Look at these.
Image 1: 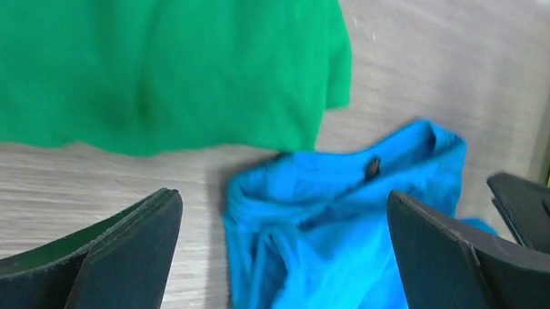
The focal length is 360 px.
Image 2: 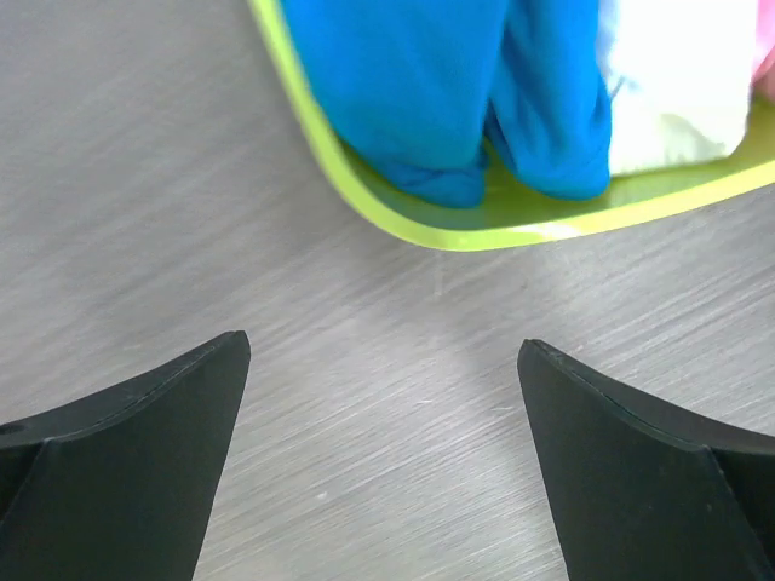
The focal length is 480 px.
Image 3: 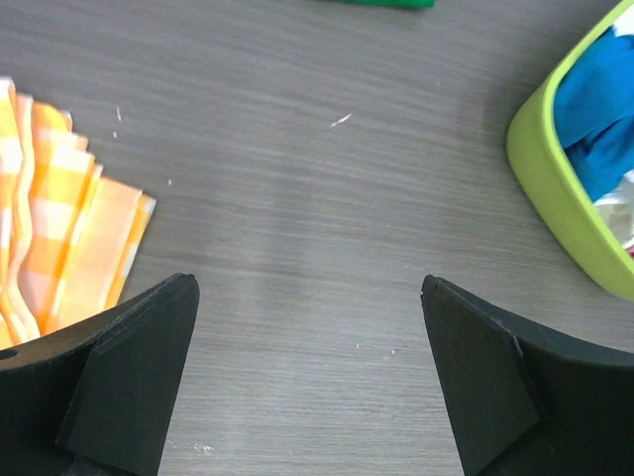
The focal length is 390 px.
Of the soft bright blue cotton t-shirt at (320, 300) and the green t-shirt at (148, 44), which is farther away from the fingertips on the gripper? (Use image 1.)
the soft bright blue cotton t-shirt
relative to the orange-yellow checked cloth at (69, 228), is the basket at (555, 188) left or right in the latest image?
right
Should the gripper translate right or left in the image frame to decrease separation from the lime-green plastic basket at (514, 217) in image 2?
right
